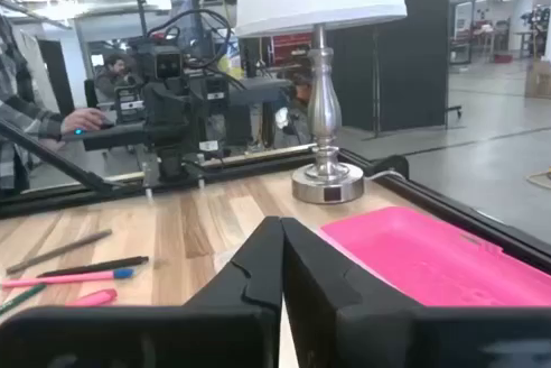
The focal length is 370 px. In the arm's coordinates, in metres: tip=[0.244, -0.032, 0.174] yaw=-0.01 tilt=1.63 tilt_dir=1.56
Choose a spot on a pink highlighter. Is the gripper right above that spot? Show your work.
Pink highlighter: at (103, 296)
Where the gripper would land: below the image
Error right in the image ≈ -0.185 m
Error up in the image ≈ 0.253 m
Image right, in the arm's axes = (cos(yaw), sin(yaw)) = (cos(-0.01), sin(-0.01)) = (1.000, -0.010)
Image up, in the arm's axes = (-sin(yaw), cos(yaw)) = (0.010, 1.000)
Move = error right × image right + error up × image up = -0.185 × (1.000, -0.010) + 0.253 × (0.010, 1.000) = (-0.182, 0.255) m
New position = tip + move = (0.244, -0.032) + (-0.182, 0.255) = (0.062, 0.223) m
Distance to move = √((-0.182)² + 0.255²) = 0.313 m
Lined up (within 0.02 m)? 0.313 ≥ 0.02, so no
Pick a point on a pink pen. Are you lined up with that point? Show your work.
Pink pen: at (123, 273)
Where the gripper would land: below the image
Error right in the image ≈ -0.177 m
Error up in the image ≈ 0.300 m
Image right, in the arm's axes = (cos(yaw), sin(yaw)) = (cos(-0.01), sin(-0.01)) = (1.000, -0.010)
Image up, in the arm's axes = (-sin(yaw), cos(yaw)) = (0.010, 1.000)
Move = error right × image right + error up × image up = -0.177 × (1.000, -0.010) + 0.300 × (0.010, 1.000) = (-0.174, 0.302) m
New position = tip + move = (0.244, -0.032) + (-0.174, 0.302) = (0.070, 0.270) m
Distance to move = √((-0.174)² + 0.302²) = 0.349 m
Lined up (within 0.02 m)? 0.349 ≥ 0.02, so no
